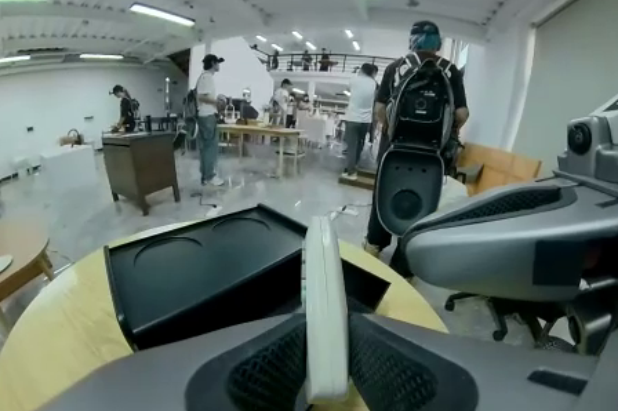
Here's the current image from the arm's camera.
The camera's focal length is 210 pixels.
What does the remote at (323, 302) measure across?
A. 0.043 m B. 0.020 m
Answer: B
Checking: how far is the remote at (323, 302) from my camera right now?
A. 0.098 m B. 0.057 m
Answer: A
